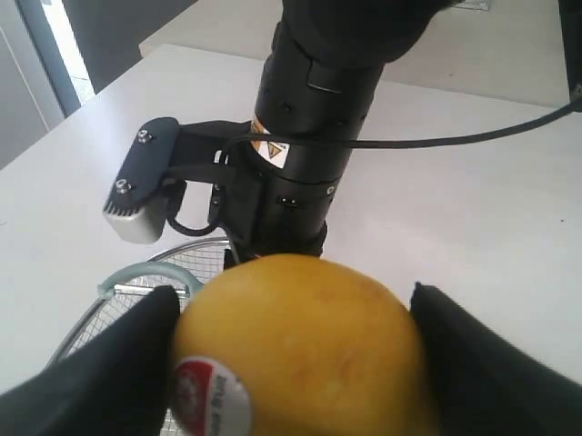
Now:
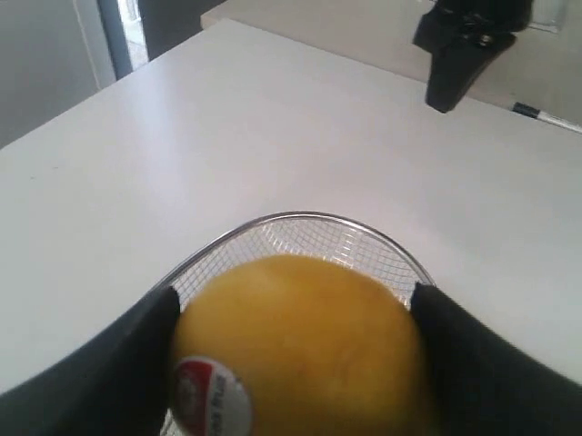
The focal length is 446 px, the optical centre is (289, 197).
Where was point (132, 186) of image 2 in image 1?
[88, 226]
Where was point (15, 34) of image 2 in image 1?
out of view
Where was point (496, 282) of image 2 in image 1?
[457, 260]
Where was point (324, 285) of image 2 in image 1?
moved
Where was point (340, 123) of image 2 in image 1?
hidden
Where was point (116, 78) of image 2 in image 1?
[64, 116]
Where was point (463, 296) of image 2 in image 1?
[428, 279]
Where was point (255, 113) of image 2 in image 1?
hidden
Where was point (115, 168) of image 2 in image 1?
[68, 210]
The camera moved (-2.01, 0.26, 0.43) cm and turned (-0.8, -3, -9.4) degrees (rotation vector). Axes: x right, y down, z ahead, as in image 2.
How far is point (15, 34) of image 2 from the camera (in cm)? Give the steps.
Match in image 1: out of view, so can't triangulate
Depth ≈ 88.0 cm
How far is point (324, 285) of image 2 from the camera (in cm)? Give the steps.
Match in image 1: it moved, so can't triangulate
Depth ≈ 9.6 cm
